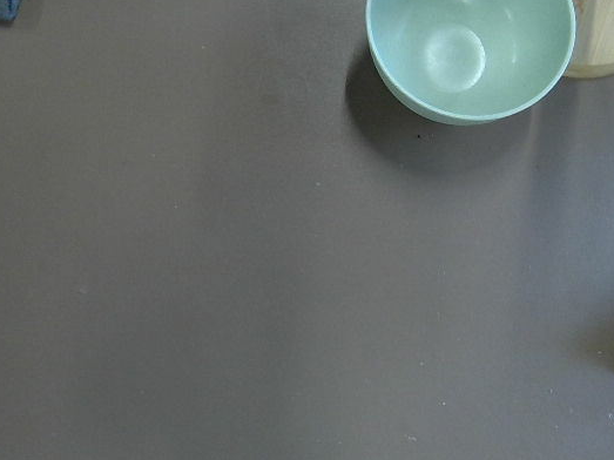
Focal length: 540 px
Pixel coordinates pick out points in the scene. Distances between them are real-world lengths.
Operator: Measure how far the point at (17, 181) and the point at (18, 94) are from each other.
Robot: 2.5 inches
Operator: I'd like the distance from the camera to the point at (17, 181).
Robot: Around 15.3 inches.
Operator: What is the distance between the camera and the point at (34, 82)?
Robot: Depth: 15.7 inches.
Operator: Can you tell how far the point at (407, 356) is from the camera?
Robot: About 14.5 inches from the camera.
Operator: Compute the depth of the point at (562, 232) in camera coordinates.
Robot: 14.9 inches from the camera.
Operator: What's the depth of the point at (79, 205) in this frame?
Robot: Close to 15.2 inches.
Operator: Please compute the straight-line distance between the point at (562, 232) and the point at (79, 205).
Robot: My estimate is 13.4 inches.
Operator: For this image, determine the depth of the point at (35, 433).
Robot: Estimated at 14.3 inches.
